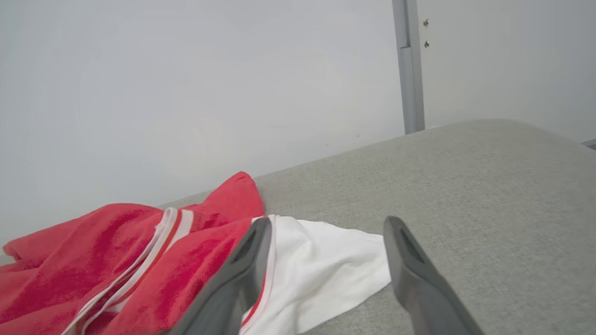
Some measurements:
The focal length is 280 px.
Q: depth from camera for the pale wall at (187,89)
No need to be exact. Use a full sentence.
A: Measured from the camera, the pale wall at (187,89) is 0.53 m away.
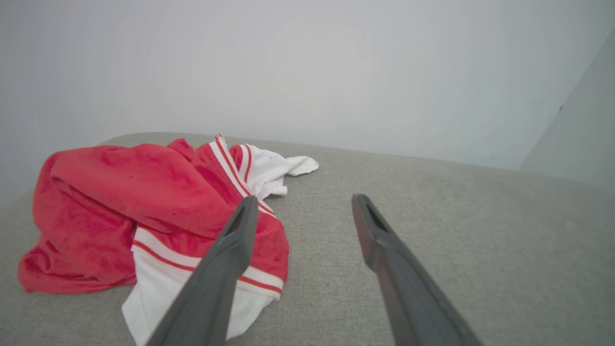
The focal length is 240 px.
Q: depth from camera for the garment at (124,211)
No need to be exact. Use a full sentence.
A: Measured from the camera, the garment at (124,211) is 0.17 m away.
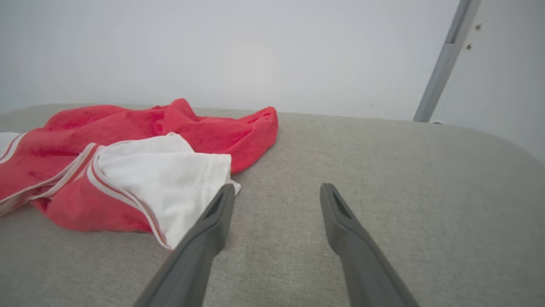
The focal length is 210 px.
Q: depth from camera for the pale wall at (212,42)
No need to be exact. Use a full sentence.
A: Measured from the camera, the pale wall at (212,42) is 0.49 m away.
